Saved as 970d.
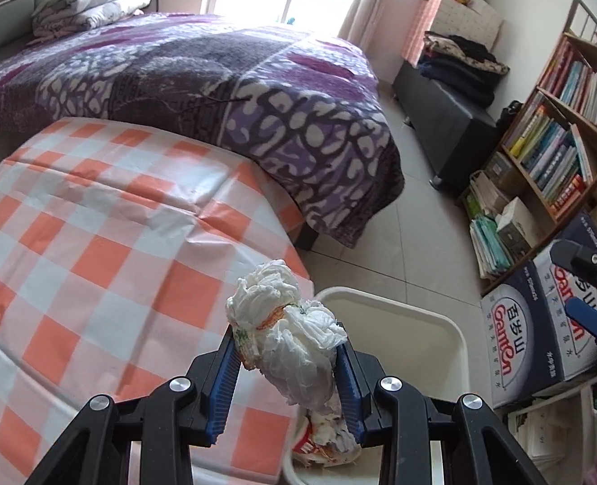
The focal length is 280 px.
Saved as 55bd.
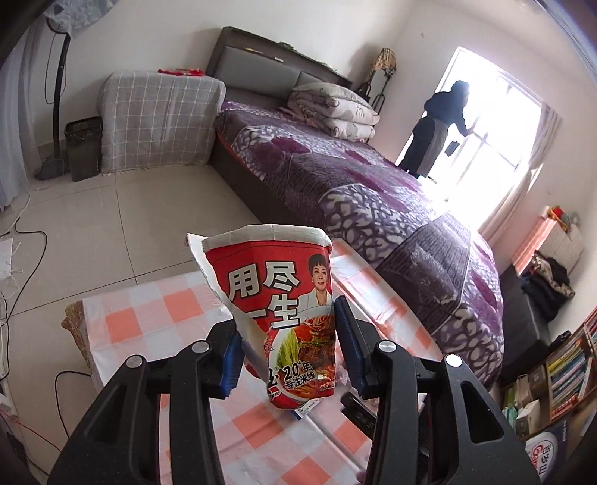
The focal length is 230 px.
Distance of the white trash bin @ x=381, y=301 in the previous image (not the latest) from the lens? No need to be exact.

about 308 mm

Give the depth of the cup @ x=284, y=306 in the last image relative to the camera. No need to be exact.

about 95 mm

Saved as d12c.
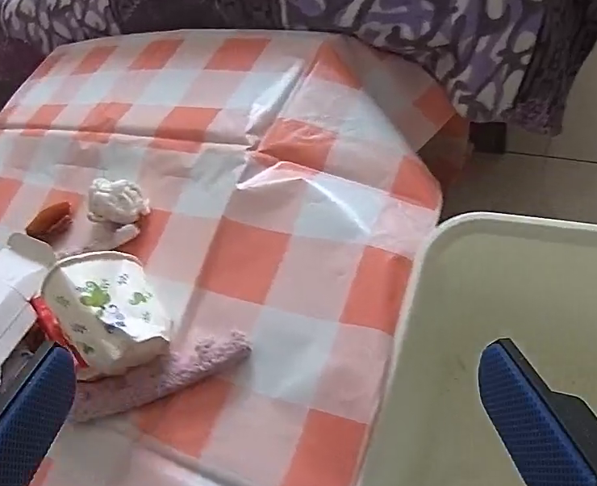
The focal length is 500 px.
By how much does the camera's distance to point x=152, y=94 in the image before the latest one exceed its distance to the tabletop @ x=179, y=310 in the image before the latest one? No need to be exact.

about 418 mm

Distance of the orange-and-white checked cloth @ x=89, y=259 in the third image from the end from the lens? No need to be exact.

about 238 mm

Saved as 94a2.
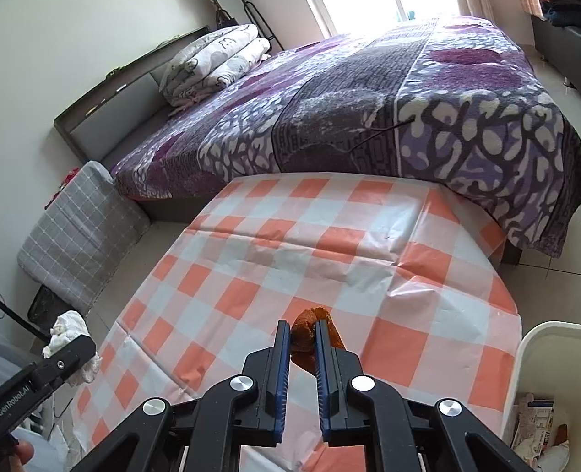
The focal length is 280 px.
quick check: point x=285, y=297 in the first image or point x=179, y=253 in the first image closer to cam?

point x=285, y=297 in the first image

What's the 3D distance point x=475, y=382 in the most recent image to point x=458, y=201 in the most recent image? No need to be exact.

about 299 mm

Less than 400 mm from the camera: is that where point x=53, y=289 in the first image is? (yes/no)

yes

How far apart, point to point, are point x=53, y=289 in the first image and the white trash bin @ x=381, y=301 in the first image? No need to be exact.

about 370 mm

